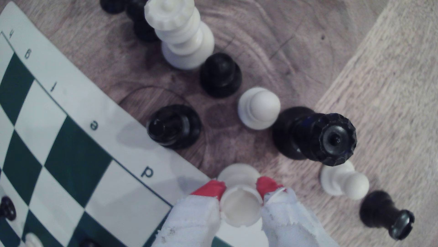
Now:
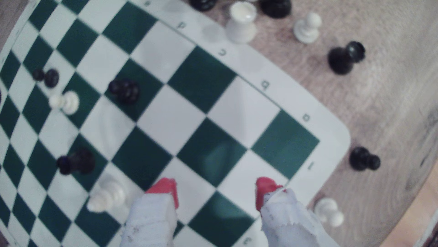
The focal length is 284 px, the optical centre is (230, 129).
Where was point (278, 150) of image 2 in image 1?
out of view
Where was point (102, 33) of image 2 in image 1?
[44, 167]
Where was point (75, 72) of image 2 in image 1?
[29, 210]
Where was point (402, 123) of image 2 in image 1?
out of view
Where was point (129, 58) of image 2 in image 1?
[85, 213]
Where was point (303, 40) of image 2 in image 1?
[330, 193]
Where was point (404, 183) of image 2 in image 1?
out of view
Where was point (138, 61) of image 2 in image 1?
[97, 219]
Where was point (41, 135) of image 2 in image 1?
out of view
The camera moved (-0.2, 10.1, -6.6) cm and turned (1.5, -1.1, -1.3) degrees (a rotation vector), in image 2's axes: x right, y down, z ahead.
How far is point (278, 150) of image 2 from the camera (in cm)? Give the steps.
In image 1: out of view, so can't triangulate
Depth ~ 19.4 cm
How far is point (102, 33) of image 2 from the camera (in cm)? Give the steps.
In image 1: (44, 167)
Lens distortion: too large to triangulate
Depth ~ 19.6 cm
